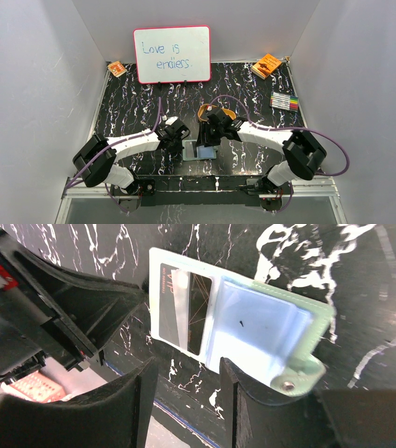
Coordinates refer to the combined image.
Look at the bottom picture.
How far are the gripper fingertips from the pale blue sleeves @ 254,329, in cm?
6.0
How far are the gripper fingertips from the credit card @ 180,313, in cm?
6.7
